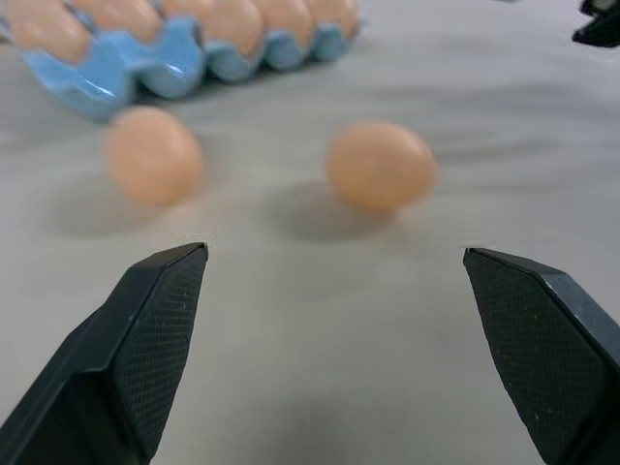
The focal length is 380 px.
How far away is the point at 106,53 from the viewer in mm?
211

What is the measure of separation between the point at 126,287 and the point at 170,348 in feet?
0.049

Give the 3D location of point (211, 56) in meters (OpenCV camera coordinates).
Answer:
(-0.062, -0.114, 0.241)

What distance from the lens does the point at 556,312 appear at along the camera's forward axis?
66 mm

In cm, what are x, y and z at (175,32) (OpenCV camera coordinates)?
(-8.2, -12.5, 23.2)

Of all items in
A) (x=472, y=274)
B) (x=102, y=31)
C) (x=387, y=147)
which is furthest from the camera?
(x=102, y=31)

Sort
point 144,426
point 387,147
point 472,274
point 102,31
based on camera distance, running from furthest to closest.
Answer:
point 102,31, point 387,147, point 472,274, point 144,426

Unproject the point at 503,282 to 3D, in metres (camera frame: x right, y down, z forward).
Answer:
(0.043, 0.011, 0.084)

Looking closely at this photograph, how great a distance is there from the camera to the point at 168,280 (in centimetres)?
7.5

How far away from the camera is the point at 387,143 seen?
0.164m

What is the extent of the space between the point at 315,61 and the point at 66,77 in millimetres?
188

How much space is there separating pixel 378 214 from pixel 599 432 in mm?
140

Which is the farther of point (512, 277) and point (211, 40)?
point (211, 40)

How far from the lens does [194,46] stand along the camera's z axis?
235mm

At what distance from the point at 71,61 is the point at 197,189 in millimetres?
102

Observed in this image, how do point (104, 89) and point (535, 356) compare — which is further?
point (104, 89)

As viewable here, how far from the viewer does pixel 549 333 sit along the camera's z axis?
0.222ft

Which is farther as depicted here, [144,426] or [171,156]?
[171,156]

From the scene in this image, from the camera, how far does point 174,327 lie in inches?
3.08

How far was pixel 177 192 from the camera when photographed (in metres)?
0.182

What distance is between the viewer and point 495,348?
0.283 ft
